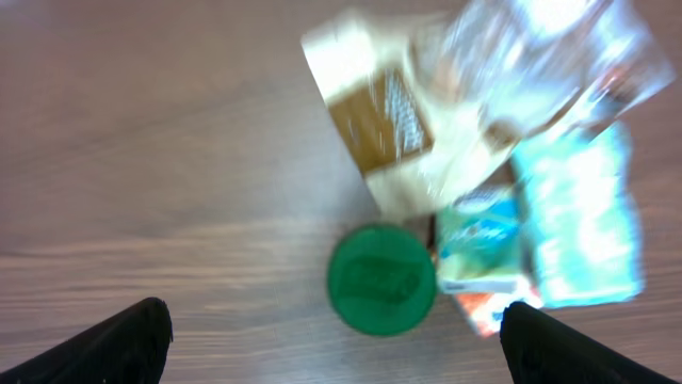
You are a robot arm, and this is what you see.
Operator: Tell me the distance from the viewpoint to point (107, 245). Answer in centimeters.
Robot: 30.7 centimeters.
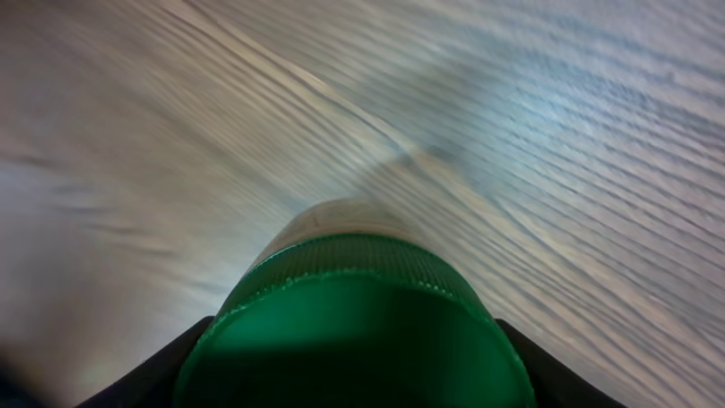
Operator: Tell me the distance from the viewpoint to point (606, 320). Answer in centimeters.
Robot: 21.9 centimeters.
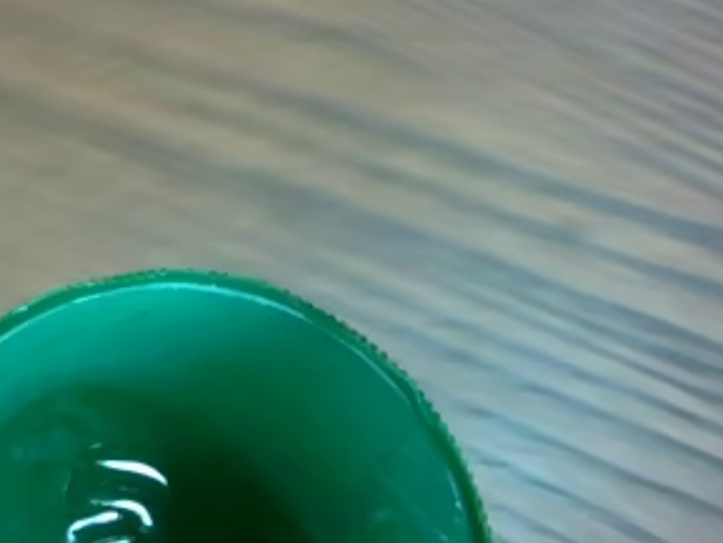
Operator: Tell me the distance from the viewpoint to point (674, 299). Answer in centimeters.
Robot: 18.0 centimeters.
